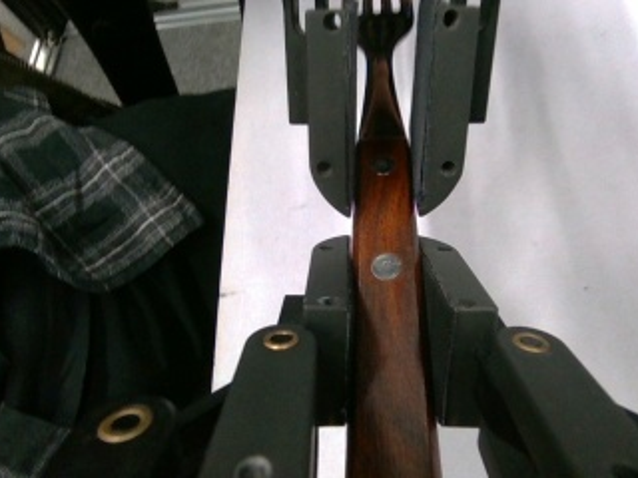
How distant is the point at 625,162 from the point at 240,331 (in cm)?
16.0

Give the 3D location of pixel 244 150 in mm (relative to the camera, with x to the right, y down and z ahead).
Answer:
(-33, -39, 192)

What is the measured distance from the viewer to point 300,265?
0.167 m

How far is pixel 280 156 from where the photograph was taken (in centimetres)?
18.8

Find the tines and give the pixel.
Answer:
(383,16)

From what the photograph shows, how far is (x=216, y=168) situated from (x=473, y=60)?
0.220 m

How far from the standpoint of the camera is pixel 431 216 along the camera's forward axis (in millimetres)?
167

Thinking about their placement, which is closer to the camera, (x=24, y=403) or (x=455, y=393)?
(x=455, y=393)

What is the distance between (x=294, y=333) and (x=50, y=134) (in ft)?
0.887

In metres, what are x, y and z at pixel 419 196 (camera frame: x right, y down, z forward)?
(0.020, -0.009, 0.087)

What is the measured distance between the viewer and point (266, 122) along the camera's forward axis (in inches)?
7.71

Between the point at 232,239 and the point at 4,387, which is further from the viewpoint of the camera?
the point at 4,387

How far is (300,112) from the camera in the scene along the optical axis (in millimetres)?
90

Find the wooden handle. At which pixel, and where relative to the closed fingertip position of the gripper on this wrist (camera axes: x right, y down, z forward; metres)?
[383, 329], offset (-0.003, 0.008, -0.041)

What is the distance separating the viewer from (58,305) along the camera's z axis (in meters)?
0.245

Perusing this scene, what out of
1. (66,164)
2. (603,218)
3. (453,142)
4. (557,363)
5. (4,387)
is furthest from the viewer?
(66,164)

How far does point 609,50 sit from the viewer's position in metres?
0.183

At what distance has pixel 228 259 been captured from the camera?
172mm

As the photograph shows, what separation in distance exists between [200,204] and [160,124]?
0.201 feet
